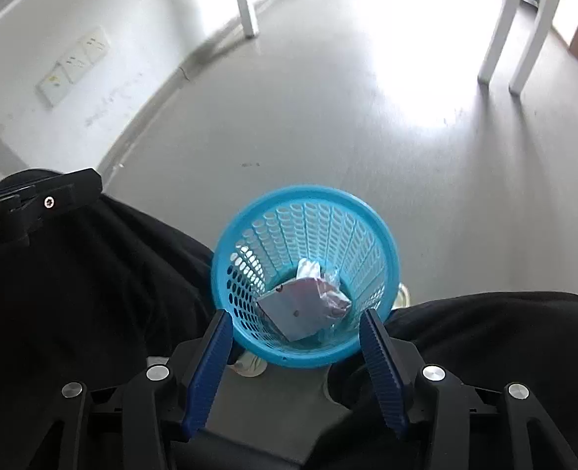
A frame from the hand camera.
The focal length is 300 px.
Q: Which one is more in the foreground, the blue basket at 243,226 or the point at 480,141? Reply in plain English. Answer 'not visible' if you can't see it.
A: That's the blue basket at 243,226.
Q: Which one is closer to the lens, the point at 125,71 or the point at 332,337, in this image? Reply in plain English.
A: Going with the point at 332,337.
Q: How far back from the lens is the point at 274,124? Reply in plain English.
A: 0.881 m from the camera.
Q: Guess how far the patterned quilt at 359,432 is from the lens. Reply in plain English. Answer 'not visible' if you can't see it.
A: not visible
